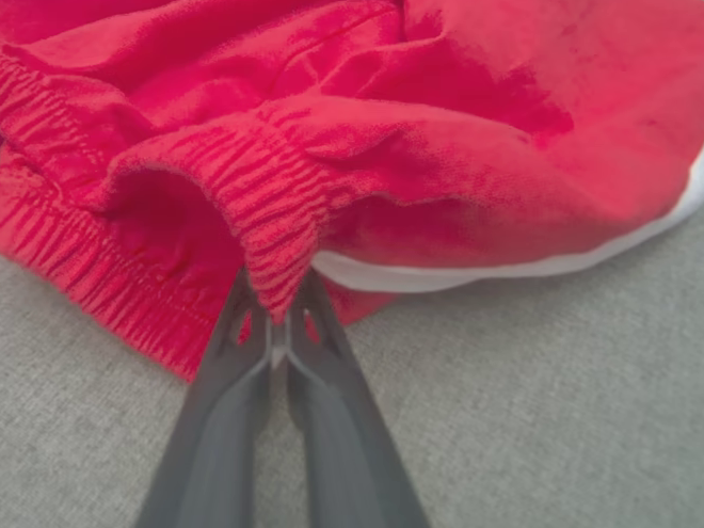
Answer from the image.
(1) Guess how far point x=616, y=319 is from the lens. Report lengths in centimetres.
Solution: 15.3 centimetres
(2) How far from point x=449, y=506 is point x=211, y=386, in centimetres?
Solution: 6.8 centimetres
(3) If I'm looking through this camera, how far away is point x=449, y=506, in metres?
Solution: 0.119 metres
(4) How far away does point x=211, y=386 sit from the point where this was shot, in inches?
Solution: 2.9 inches
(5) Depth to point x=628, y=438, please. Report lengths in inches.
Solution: 5.4 inches
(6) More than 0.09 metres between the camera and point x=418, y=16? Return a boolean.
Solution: True
